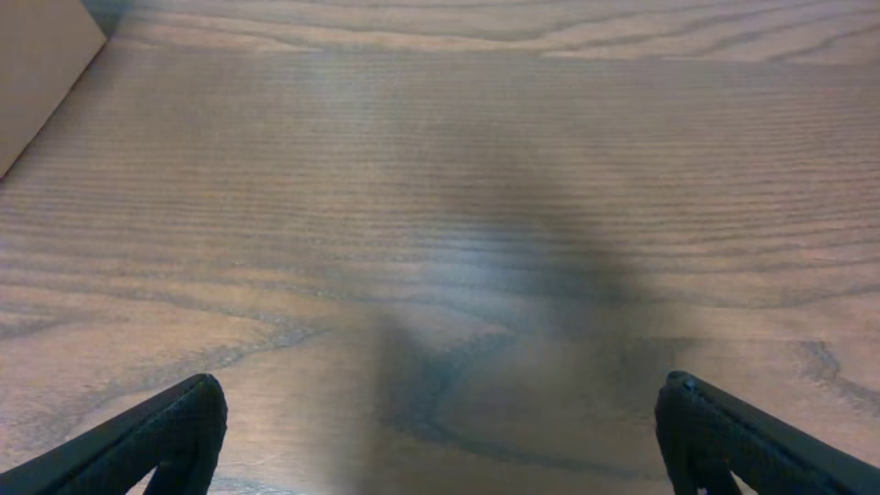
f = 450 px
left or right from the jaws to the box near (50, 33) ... Left
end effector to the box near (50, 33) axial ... 19.9 cm
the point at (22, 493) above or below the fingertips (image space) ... Below
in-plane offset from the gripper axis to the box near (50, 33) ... 21.6 cm to the left, then 7.6 cm up
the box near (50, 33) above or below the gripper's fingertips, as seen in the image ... Above
